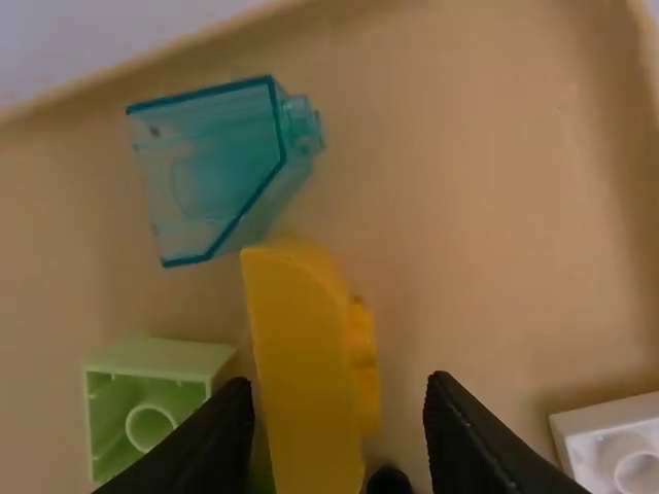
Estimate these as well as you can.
Check whether the distance from the camera to point 300,63 exceeds 23 cm. Answer: No
depth from camera for point 458,217
(in centimeters) Answer: 10.3 cm
What's the as-the-crow-flies distance from point 438,397 to point 452,211, in centimeters? Answer: 4.6 cm
Taking point 438,397 as the reference, how far behind it is point 452,211 in depth, in centimeters? Answer: 2.0 cm
i need the depth for point 133,224
(in centimeters) Answer: 11.4 cm
